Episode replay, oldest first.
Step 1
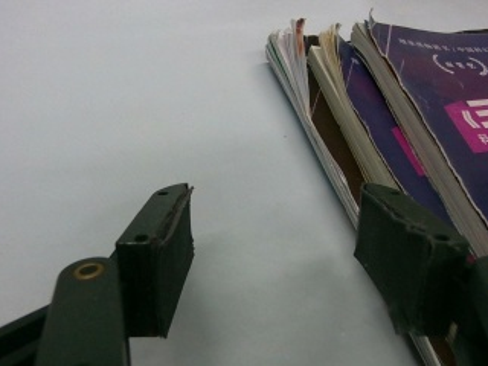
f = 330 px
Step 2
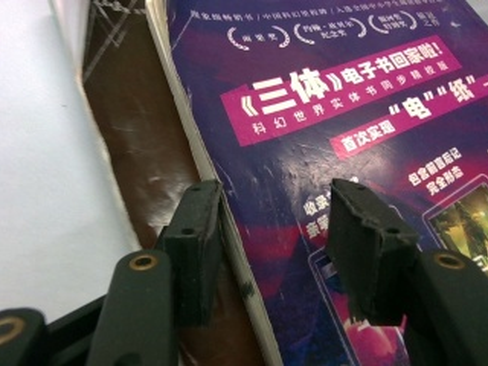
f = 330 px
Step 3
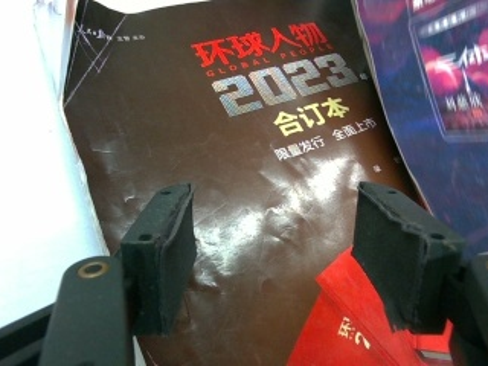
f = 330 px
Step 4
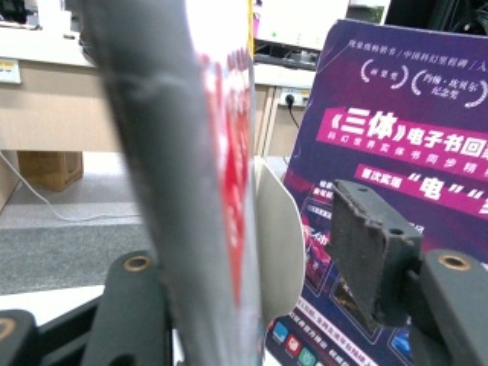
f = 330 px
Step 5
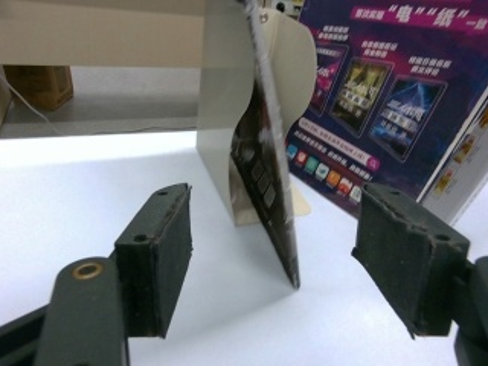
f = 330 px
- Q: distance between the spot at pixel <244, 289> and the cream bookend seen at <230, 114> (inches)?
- 5.4 inches
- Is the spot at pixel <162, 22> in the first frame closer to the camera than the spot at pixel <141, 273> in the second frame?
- no
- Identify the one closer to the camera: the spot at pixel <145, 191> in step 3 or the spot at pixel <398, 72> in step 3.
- the spot at pixel <145, 191> in step 3
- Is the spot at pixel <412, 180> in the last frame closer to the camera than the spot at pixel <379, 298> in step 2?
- no
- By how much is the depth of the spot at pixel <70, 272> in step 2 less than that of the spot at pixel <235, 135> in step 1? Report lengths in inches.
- 1.7 inches
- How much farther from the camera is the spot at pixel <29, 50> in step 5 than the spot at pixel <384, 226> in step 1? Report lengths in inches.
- 46.7 inches
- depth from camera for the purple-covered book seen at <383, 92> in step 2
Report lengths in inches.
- 5.7 inches
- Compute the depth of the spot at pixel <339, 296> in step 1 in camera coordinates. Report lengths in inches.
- 4.4 inches
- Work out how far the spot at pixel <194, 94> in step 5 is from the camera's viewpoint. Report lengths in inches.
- 82.3 inches
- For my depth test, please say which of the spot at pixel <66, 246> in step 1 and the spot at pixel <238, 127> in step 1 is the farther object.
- the spot at pixel <238, 127> in step 1
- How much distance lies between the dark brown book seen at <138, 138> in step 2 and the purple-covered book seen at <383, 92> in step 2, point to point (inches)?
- 4.1 inches
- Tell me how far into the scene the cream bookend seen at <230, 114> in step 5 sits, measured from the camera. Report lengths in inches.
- 10.6 inches
